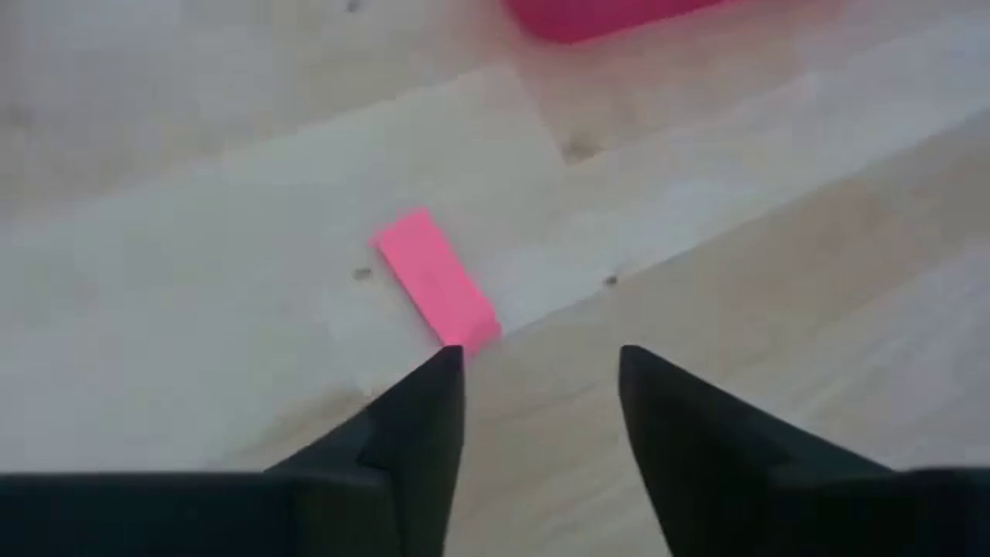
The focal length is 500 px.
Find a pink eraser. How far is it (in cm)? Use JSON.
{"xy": [413, 246], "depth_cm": 16.2}
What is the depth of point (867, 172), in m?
0.200
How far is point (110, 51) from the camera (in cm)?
16.6
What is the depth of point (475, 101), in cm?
18.1
